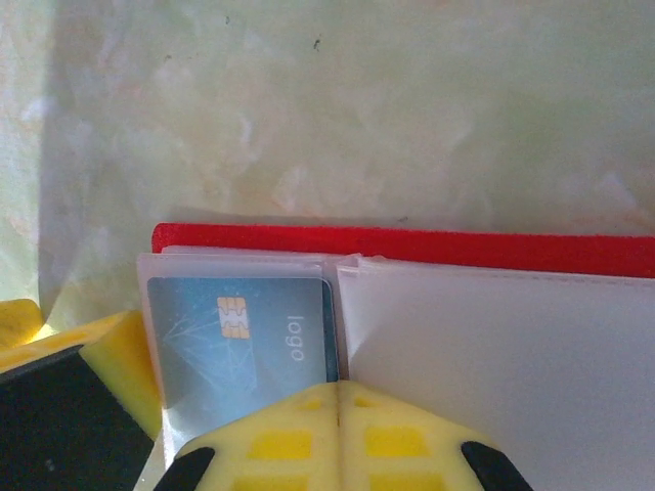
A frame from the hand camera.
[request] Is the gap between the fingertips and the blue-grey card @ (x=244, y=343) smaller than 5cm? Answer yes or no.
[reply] yes
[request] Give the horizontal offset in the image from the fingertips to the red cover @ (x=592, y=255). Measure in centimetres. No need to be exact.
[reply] 4cm to the right
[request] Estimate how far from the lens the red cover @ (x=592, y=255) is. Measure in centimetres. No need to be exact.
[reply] 7cm
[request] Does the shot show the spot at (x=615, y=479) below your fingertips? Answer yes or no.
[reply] yes
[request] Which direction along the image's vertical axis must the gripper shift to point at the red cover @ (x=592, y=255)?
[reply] up
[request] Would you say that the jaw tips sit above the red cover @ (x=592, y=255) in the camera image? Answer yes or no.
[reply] no
